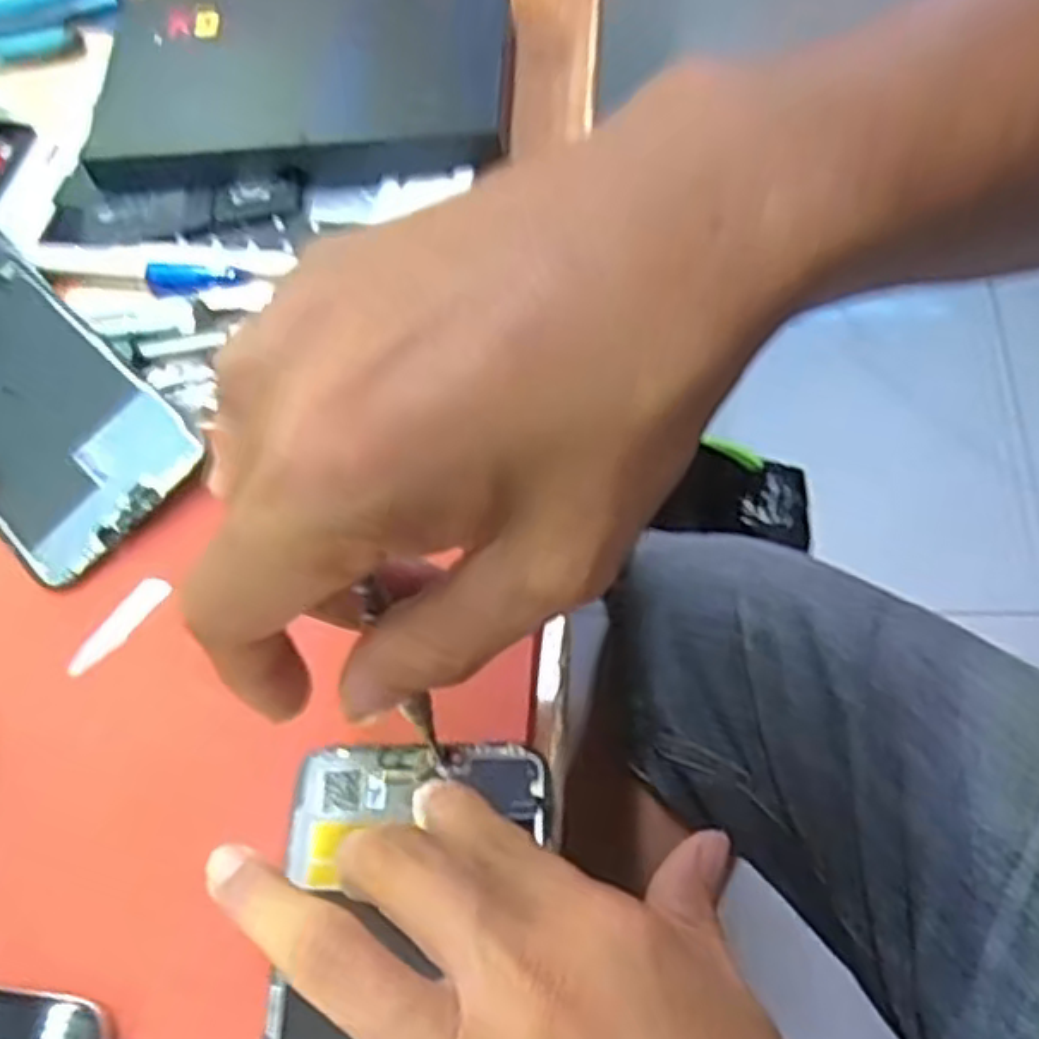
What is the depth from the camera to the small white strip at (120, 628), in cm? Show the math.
Edges: (164, 580), (71, 678)
Real span parallel to the image plane ≈ 4.4 cm
Span in the image = √((164 - 71)² + (678 - 580)²) = 135 px
Focal length ≈ 990 px
Distance = focal length · real span / span in the image = 990 · 4.4 / 135 = 32.3 cm
